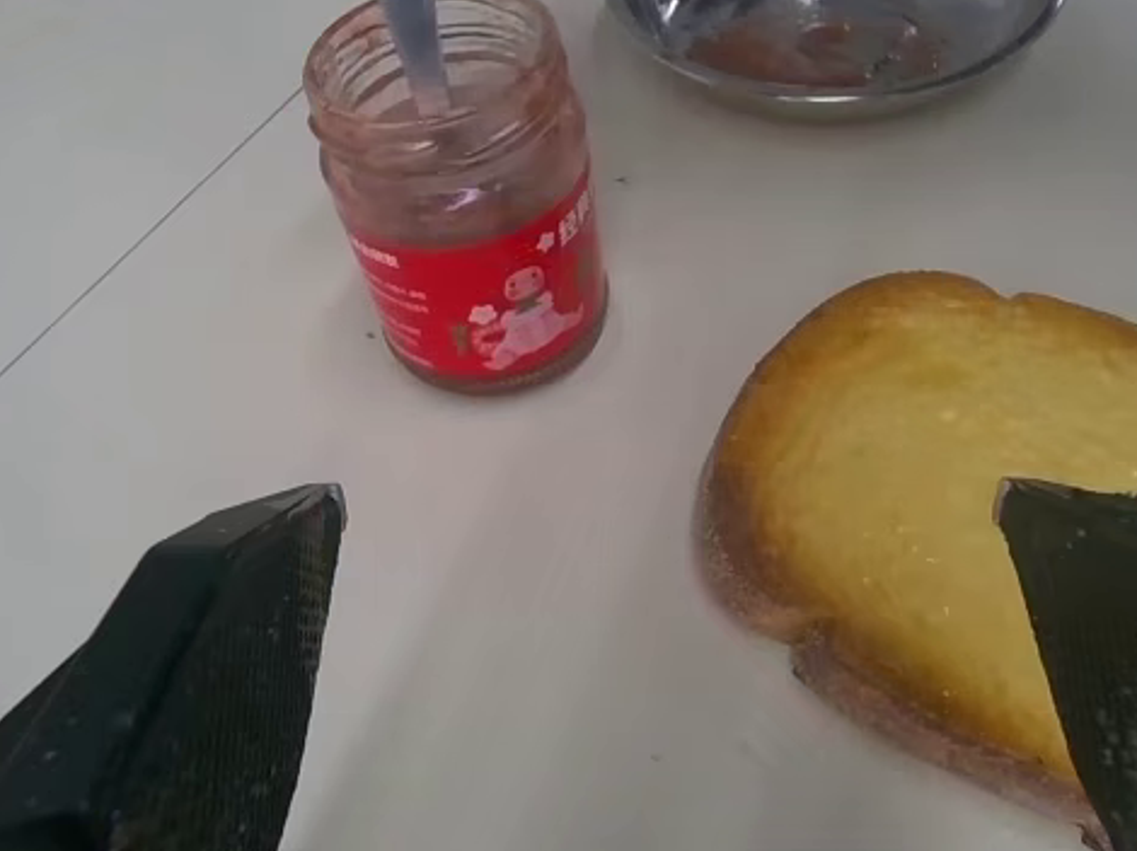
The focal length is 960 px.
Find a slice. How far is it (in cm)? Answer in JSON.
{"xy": [852, 545], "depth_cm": 18.2}
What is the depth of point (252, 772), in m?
0.08
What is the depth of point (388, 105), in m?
0.19
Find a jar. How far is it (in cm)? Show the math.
Pixel: (465, 204)
Edge pixels: (344, 223), (588, 155)
Size in pixels = √((588 − 344)² + (223 − 155)²) = 253 px
True size ≈ 5.3 cm
Distance from the camera = focal length × true size ÷ size in pixels = 960 × 5.3 ÷ 253 = 20.1 cm
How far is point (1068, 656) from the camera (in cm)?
8.9
